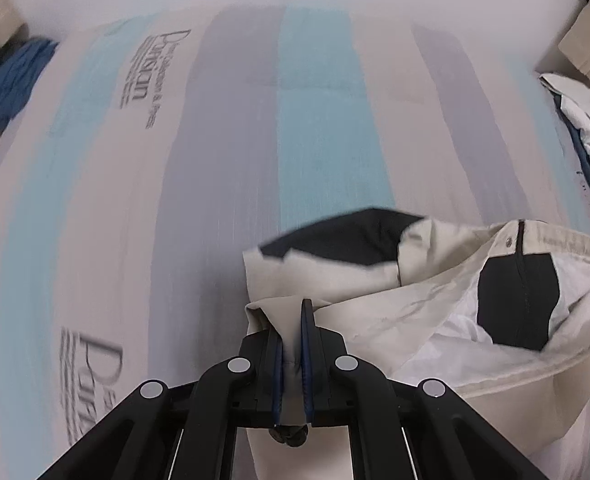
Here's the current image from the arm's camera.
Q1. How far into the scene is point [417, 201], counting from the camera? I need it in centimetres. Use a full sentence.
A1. From where the picture was taken, point [417, 201] is about 32.8 centimetres away.

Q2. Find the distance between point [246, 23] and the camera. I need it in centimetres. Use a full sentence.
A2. The range from the camera to point [246, 23] is 43.9 centimetres.

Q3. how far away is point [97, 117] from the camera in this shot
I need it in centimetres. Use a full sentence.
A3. In camera coordinates, point [97, 117] has a depth of 35.3 centimetres.

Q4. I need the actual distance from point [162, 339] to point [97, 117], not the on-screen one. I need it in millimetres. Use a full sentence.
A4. Between point [162, 339] and point [97, 117], the distance is 383 millimetres.

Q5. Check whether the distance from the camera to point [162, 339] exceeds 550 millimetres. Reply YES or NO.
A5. NO

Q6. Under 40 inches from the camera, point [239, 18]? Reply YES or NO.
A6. YES

